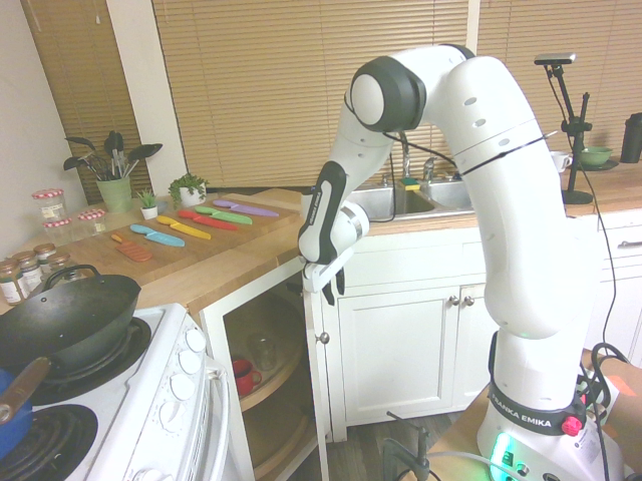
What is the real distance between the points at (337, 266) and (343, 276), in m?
0.061
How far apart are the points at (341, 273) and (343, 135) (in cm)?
47.6
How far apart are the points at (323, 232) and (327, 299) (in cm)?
33.5
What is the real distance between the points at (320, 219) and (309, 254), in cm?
9.3
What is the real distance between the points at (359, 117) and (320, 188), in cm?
16.1
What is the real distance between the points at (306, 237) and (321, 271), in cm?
18.8
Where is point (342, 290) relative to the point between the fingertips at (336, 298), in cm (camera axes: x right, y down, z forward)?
1.7, -2.3, 0.4
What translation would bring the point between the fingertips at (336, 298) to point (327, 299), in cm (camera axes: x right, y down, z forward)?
-2.6, -0.2, -3.1
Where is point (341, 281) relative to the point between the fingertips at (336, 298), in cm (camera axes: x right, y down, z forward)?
1.4, -5.1, -1.6
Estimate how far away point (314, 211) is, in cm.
81.7
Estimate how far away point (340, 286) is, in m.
1.137
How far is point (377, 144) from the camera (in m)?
0.718
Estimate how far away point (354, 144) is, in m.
0.720
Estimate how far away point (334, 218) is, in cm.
79.7
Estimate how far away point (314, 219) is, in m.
0.825
